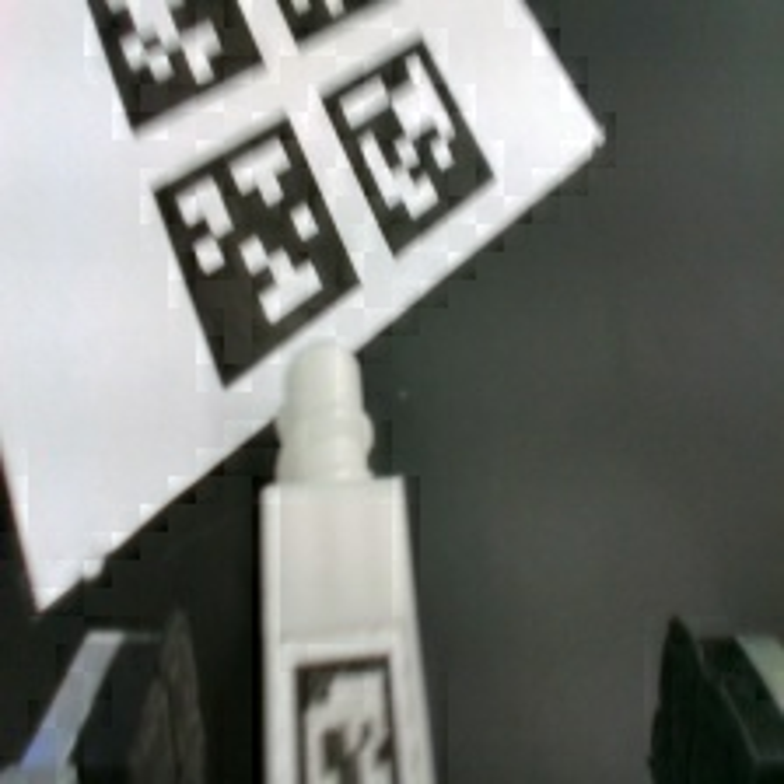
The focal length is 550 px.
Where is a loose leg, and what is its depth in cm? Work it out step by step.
Position in the image: (341, 596)
Endpoints: (259, 565), (410, 562)
Size in pixels = sqrt((410 - 259)^2 + (565 - 562)^2) = 151 px
Actual size ≈ 3.1 cm
Distance from the camera = focal length * actual size / size in pixels = 550 * 3.1 / 151 = 11.3 cm
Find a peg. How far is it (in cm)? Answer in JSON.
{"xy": [323, 414], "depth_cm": 13.0}
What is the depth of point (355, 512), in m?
0.118
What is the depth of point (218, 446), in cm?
15.0
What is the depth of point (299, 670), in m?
0.106
